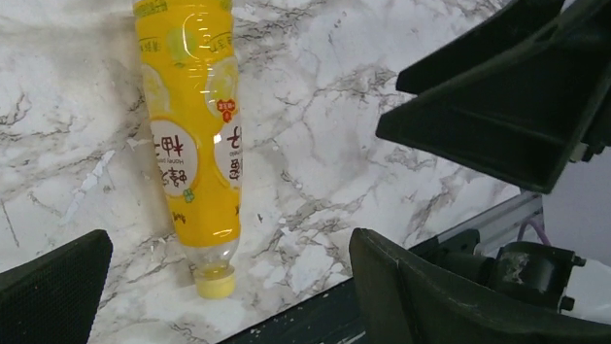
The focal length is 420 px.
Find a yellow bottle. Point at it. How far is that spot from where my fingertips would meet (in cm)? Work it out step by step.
Where the fingertips would meet: pixel (228, 237), depth ≈ 14.9 cm
Yellow bottle: pixel (181, 9), depth ≈ 25.4 cm
Ahead = object depth - fingertip depth = 25.4 - 14.9 = 10.5 cm
Right of the fingertips ≈ -3.4 cm
Down from the fingertips ≈ -12.5 cm
Total distance = √(ahead² + right² + down²) = √(10.5² + (-3.4)² + (-12.5)²) = 16.7 cm
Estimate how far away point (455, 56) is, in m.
0.26
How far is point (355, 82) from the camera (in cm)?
44.7
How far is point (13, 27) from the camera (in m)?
0.26
